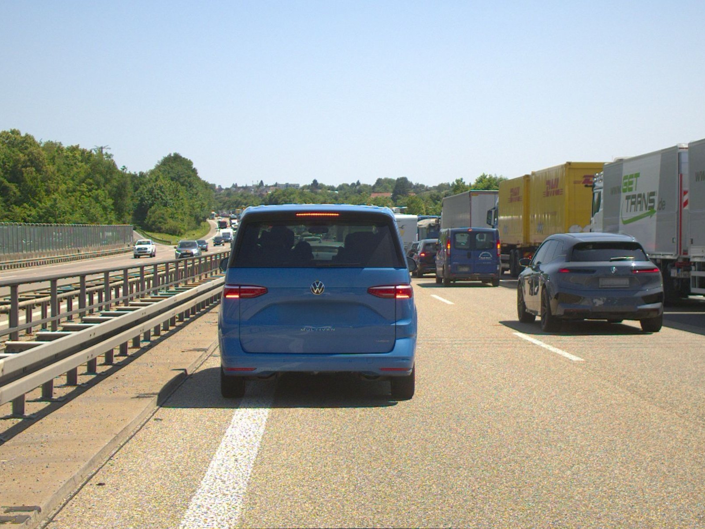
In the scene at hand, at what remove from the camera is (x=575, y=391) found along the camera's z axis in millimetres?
15627

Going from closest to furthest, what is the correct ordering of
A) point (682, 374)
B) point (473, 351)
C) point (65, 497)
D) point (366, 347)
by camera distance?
point (65, 497) → point (366, 347) → point (682, 374) → point (473, 351)

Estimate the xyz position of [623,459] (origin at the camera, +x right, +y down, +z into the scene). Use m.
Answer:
(1.94, 1.39, 10.83)

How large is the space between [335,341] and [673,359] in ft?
24.9

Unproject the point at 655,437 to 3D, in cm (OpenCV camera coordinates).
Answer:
(239, 135, 1192)

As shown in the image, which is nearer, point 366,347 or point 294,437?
point 294,437

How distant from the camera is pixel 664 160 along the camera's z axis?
35808 millimetres

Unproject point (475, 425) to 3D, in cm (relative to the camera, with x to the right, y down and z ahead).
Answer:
(104, 135, 1278)

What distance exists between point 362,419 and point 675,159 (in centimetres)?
2316

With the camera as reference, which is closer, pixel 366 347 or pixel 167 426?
pixel 167 426

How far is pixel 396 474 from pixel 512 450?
4.86 ft

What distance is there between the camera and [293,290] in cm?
1375

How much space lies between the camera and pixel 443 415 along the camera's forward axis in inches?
531

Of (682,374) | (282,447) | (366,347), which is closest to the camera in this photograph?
(282,447)

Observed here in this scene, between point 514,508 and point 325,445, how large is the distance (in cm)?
304

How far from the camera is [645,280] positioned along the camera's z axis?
80.3 feet

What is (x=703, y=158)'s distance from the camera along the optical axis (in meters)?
32.1

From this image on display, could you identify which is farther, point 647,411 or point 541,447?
point 647,411

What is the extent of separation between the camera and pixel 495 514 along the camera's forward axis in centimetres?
854

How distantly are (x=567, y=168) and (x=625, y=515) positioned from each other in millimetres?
42978

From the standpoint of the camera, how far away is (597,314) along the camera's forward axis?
81.0ft

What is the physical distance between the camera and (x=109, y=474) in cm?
987

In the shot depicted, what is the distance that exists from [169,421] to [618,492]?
185 inches
